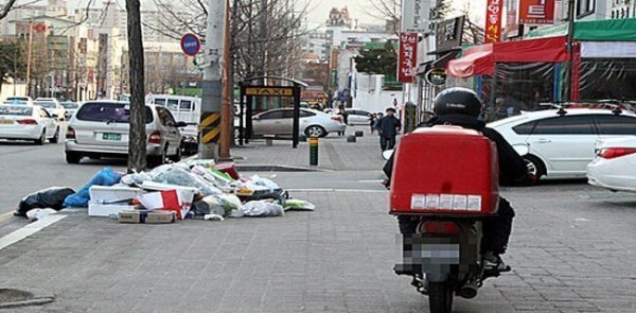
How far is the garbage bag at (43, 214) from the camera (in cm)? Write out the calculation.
Edges: (27, 218), (57, 210)
Real size ≈ 38.6 cm
Size in the image = √((57 − 27)² + (218 − 210)²) = 31 px
Focal length ≈ 1010 px
Depth = focal length × real size / size in the image = 1010 × 38.6 / 31 = 1257.6 cm
